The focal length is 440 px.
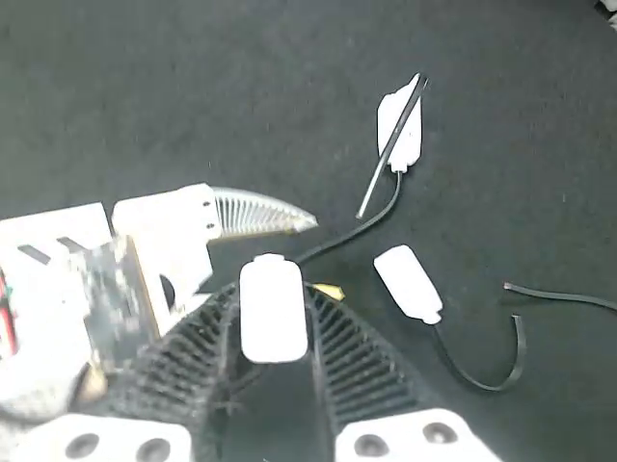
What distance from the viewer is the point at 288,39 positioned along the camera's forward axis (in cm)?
36.0

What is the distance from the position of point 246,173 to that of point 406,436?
0.281 m

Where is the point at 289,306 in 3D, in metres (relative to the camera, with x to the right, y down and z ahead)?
(-0.003, 0.021, 0.112)

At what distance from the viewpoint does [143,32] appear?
0.357 metres

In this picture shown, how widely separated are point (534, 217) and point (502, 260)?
4.4 centimetres

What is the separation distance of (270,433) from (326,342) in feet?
0.765

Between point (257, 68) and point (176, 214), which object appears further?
point (257, 68)

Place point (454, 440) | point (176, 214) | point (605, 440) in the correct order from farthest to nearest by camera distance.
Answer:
point (605, 440) → point (176, 214) → point (454, 440)

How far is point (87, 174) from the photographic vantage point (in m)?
0.332

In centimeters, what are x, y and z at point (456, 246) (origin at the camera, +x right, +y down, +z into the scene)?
(11.5, 1.6, 33.1)

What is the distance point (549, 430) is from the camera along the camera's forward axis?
30.8cm

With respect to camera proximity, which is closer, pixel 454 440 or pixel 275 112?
pixel 454 440

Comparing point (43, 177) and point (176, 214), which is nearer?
point (176, 214)

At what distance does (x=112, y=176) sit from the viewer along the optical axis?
13.10 inches

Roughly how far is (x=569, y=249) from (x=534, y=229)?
30 mm

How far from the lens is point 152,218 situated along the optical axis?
0.655 feet

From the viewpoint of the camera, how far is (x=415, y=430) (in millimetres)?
74

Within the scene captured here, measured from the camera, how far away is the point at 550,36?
369 millimetres

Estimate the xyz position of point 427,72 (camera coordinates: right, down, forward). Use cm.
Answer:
(10.1, -12.4, 35.8)

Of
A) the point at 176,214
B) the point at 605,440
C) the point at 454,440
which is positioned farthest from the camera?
the point at 605,440

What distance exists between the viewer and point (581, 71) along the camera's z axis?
36.4cm

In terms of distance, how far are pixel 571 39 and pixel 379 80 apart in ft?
0.557

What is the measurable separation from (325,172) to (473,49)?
164 millimetres
